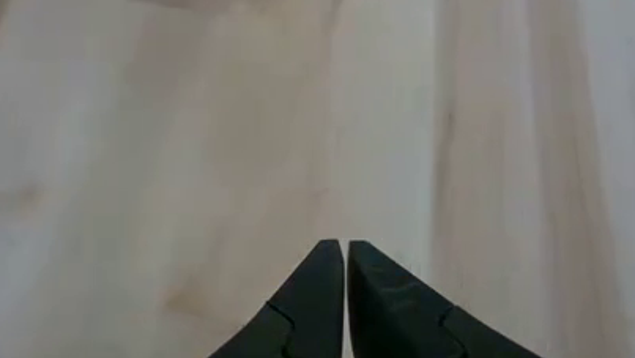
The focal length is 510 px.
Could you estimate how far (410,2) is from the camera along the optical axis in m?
0.233

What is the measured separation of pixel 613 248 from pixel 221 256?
0.149 meters

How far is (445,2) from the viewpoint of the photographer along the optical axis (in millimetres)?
236

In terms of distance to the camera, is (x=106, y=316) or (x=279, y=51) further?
(x=279, y=51)

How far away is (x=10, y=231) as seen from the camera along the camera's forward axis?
16.6 centimetres

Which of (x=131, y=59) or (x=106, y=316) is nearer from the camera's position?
(x=106, y=316)

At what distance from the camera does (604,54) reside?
9.41 inches

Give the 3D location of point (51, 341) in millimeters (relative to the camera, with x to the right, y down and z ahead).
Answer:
(-83, 51, 155)

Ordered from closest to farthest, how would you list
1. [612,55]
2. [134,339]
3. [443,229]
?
[134,339] → [443,229] → [612,55]

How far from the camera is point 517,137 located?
213mm

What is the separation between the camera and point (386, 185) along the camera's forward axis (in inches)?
7.66

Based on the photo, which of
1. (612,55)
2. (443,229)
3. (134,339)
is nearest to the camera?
(134,339)

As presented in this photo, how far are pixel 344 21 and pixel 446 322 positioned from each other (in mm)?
177

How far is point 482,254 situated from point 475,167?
0.035 meters

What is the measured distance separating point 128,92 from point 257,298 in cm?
9.3

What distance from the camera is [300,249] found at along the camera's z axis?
18.0 centimetres

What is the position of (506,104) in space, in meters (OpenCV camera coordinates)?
(0.080, -0.031, 0.218)

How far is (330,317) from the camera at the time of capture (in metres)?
0.071

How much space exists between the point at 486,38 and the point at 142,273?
17.6cm

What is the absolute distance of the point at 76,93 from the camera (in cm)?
18.9

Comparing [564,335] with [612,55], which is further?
[612,55]

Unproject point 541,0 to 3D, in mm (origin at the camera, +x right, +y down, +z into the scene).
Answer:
(107, -86, 247)

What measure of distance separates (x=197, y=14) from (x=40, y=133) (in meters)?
0.079
